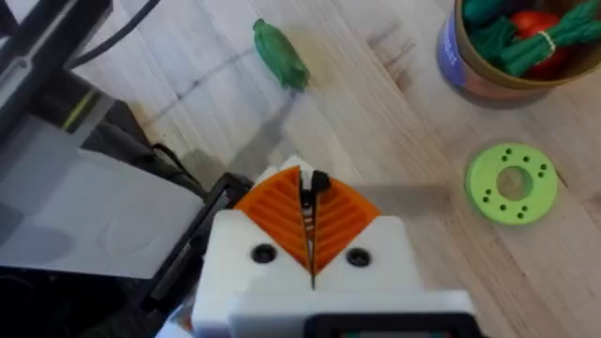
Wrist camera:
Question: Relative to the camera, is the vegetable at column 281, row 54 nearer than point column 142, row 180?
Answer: nope

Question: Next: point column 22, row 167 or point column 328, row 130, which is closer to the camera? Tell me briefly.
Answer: Point column 22, row 167 is nearer.

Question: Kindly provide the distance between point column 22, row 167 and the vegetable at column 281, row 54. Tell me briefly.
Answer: approx 29.3 centimeters

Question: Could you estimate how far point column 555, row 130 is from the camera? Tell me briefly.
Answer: Close to 38.1 centimeters.

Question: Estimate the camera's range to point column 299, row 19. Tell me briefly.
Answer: It's 41.7 centimeters away.

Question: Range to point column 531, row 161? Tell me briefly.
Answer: It's 36.3 centimeters away.

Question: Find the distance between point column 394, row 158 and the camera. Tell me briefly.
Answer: Point column 394, row 158 sits about 39.6 centimeters away.

